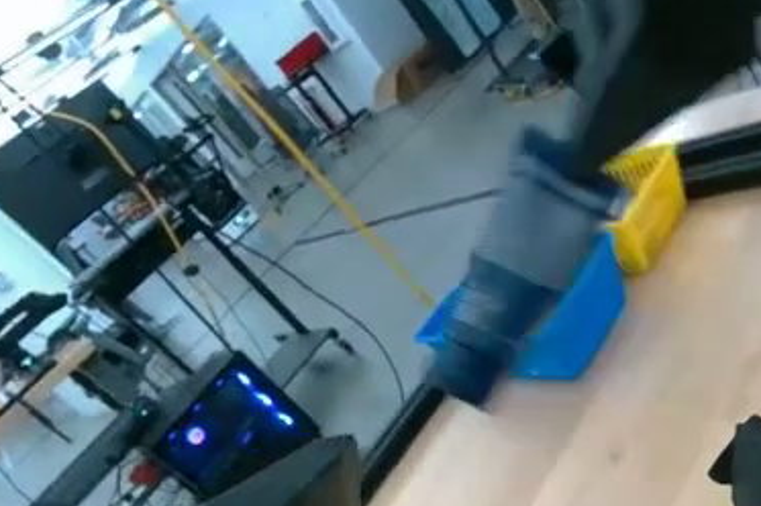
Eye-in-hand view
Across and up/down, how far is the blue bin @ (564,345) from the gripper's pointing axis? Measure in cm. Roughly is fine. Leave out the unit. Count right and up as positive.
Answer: +5, -11
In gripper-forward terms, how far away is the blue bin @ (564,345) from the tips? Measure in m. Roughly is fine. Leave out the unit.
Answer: 0.34
